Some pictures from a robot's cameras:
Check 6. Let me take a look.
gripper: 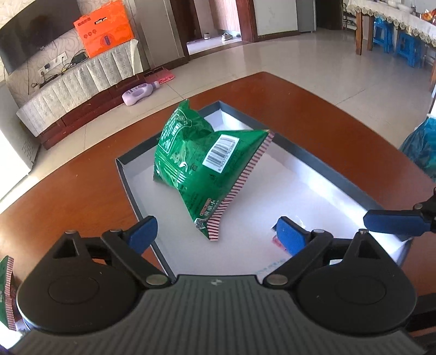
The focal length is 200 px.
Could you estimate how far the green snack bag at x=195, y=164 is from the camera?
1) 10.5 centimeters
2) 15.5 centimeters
2) 15.5 centimeters
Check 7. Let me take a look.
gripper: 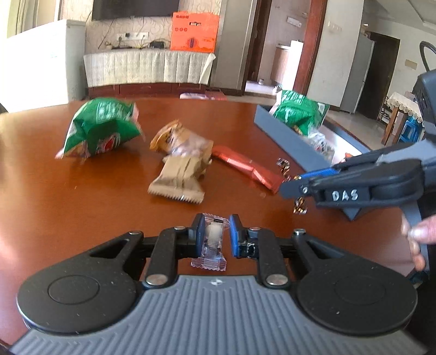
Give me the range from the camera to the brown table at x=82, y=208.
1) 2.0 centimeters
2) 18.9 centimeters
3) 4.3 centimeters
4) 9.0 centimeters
2) 18.9 centimeters
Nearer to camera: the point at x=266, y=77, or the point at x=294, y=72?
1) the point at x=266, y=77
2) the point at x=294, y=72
2) the point at x=294, y=72
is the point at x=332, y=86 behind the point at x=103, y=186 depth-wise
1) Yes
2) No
1) Yes
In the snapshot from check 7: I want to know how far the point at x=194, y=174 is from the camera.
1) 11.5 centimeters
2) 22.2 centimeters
2) 22.2 centimeters
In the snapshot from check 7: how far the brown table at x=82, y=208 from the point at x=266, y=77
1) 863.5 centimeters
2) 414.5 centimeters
2) 414.5 centimeters
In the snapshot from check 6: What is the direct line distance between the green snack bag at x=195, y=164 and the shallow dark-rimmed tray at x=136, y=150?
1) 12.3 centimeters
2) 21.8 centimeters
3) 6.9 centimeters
1) 12.3 centimeters
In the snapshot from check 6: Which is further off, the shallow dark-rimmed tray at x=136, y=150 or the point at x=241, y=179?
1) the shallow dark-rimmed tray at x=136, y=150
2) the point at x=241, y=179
1) the shallow dark-rimmed tray at x=136, y=150
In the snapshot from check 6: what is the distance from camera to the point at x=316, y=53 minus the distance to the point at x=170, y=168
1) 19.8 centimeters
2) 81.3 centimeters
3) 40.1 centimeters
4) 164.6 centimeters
4) 164.6 centimeters
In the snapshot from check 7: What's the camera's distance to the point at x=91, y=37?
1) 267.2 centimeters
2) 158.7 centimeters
2) 158.7 centimeters
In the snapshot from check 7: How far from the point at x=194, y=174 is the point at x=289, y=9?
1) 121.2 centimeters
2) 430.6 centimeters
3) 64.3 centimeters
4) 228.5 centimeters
2) 430.6 centimeters
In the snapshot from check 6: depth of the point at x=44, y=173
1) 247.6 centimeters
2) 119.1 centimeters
2) 119.1 centimeters
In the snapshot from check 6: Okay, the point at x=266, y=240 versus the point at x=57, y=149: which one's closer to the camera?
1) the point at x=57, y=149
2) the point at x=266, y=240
2) the point at x=266, y=240
